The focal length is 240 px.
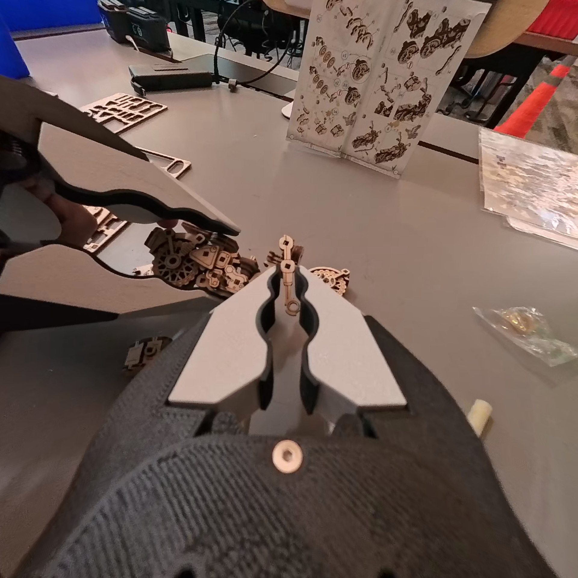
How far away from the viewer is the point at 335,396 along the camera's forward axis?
0.219 feet

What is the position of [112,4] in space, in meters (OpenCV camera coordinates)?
(-0.372, -0.601, 0.512)

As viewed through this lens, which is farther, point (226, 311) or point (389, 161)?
point (389, 161)

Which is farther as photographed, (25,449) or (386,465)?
(25,449)

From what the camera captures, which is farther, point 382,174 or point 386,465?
point 382,174

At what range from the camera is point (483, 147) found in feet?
1.383

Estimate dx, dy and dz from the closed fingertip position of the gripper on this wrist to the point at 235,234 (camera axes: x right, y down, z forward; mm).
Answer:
(-37, -24, 17)

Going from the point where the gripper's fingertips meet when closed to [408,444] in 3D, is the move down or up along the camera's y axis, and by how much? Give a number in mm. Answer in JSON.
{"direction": "down", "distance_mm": 50}

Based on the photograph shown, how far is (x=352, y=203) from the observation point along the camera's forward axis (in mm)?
293

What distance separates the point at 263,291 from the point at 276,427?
0.315 ft

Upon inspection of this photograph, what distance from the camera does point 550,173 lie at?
388 millimetres

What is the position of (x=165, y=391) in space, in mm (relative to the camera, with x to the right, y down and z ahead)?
(-34, 28, 66)

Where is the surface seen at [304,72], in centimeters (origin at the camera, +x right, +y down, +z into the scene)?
(2.0, -27.1, 30.4)

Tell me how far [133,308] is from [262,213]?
0.592 ft

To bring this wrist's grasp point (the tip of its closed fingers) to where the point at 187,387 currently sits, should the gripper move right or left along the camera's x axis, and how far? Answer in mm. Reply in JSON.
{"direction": "left", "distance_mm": 28}

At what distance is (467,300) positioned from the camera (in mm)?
225

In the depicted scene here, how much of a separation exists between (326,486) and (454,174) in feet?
1.452

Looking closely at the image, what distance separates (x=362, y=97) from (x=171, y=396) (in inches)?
15.15

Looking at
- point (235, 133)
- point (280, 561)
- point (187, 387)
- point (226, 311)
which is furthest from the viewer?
point (235, 133)

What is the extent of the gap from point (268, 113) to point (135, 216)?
0.370 m

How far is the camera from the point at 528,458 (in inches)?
6.09

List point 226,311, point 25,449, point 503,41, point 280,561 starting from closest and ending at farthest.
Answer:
1. point 280,561
2. point 226,311
3. point 25,449
4. point 503,41

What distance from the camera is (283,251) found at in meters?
0.158

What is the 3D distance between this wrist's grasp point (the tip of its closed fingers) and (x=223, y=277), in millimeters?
43

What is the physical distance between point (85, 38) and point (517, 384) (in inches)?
37.86

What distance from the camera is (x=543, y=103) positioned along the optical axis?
6.715 ft

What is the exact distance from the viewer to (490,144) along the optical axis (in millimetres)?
433
